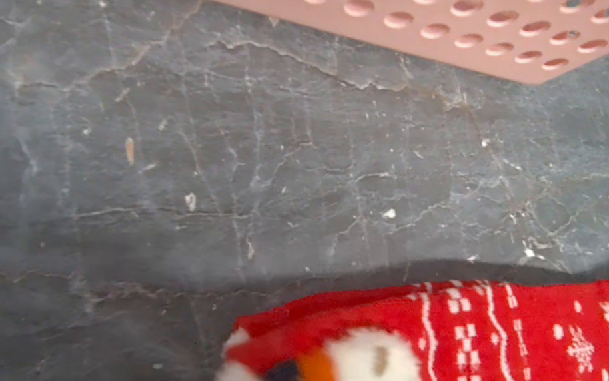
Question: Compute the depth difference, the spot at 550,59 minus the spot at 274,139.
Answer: The gap is 2.5 cm.

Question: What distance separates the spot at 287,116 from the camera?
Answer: Around 15.5 cm.

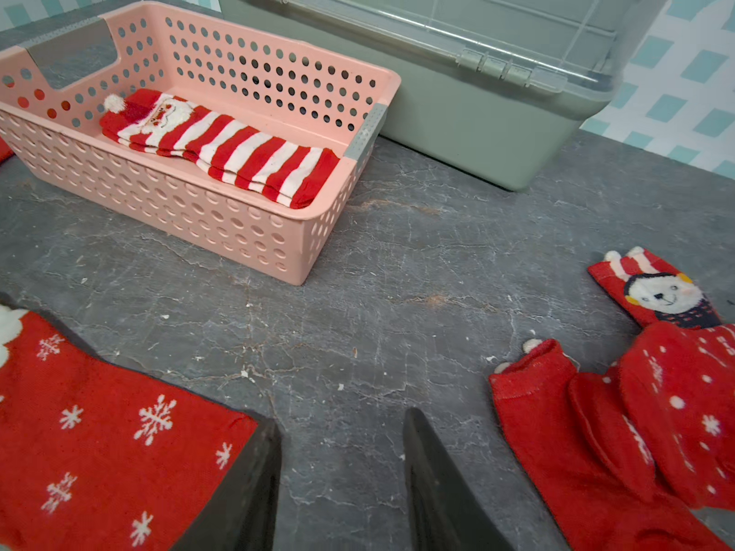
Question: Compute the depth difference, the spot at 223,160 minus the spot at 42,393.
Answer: The gap is 11.2 cm.

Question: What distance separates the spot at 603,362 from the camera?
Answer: Around 26.1 cm.

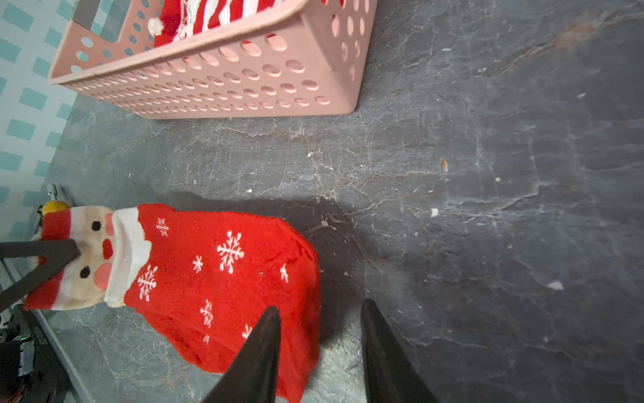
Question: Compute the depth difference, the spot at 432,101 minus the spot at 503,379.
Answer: The gap is 3.8 cm.

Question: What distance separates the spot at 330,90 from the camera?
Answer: Around 12.8 cm.

